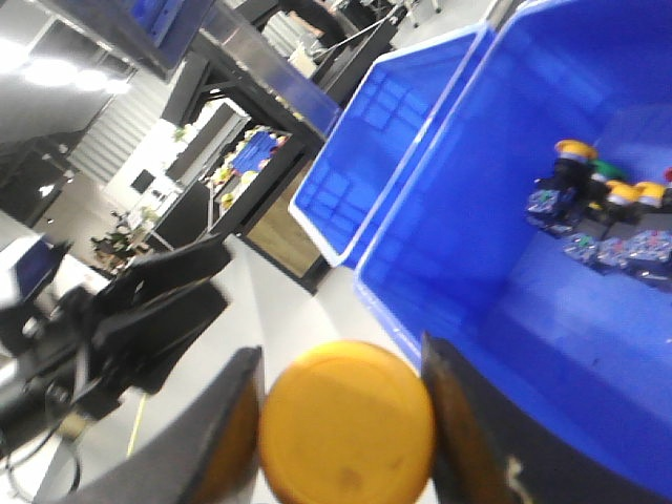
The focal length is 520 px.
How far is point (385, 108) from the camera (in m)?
0.978
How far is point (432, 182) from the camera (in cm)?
53.4
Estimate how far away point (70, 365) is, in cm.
32.6
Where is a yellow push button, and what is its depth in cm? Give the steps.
Location: (347, 431)
Opposite edges: (260, 422), (433, 422)
Apparent span = 433 − 260 = 173 px
Physical span ≈ 3.2 cm
Depth = focal length × physical span / apparent span = 520 × 3.2 / 173 = 9.6 cm
